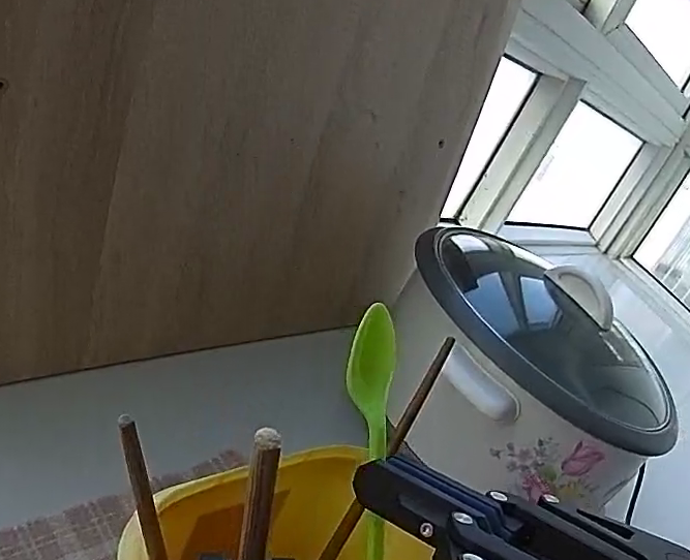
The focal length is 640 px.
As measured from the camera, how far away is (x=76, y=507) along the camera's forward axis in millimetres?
334

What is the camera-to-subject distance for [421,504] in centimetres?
21.1

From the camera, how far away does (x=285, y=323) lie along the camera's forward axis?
1.909 ft

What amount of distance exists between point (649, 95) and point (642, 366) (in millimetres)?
800

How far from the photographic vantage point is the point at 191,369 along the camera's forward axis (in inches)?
19.42

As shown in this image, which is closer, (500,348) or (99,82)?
(99,82)

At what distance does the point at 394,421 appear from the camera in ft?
1.618

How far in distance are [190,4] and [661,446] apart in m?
0.453

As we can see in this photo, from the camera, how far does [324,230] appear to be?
55.5cm

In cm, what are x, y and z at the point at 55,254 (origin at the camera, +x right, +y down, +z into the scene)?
(-18.1, -2.1, 37.5)

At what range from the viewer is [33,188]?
0.343 m

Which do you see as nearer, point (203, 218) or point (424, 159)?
point (203, 218)

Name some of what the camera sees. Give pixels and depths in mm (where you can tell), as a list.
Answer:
- yellow container (325, 486): 279 mm
- brown wooden stick (260, 506)

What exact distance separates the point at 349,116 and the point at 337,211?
0.090 m

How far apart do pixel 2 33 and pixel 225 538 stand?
0.921 ft

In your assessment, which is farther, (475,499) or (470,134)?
(470,134)

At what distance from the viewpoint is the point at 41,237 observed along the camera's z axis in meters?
0.362

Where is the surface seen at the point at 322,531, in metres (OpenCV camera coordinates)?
(-0.009, 0.121, 0.290)
